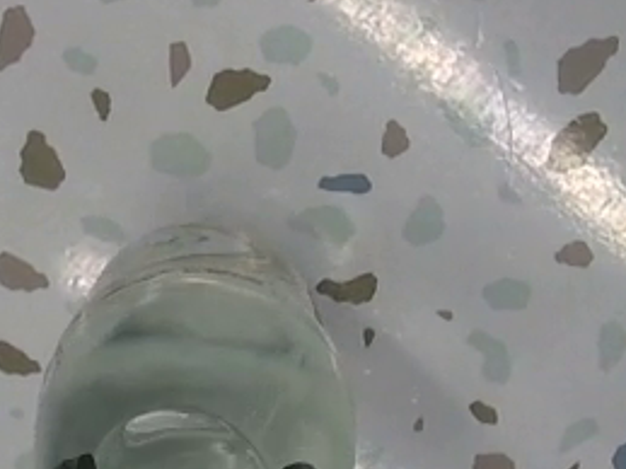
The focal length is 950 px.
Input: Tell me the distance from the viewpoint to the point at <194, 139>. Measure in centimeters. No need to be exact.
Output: About 31 centimeters
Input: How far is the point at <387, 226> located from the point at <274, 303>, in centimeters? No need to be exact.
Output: About 13 centimeters
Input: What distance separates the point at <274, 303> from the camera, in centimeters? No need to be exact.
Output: About 19 centimeters
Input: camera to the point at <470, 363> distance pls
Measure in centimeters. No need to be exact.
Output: About 32 centimeters
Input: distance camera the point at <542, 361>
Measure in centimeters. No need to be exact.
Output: About 32 centimeters
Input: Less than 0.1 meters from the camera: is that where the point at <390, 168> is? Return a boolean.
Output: False
